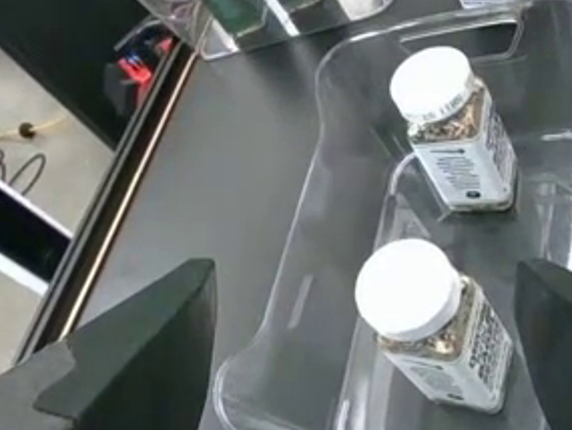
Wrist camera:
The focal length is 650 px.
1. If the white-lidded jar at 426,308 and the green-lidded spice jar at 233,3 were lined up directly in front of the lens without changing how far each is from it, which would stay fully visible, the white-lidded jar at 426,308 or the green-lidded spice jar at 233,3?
The white-lidded jar
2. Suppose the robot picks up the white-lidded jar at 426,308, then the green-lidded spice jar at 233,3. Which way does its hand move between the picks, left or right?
Left
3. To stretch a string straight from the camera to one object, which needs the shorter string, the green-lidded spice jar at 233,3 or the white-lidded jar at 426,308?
The white-lidded jar
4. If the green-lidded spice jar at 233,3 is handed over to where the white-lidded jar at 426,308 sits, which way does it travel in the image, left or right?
Right
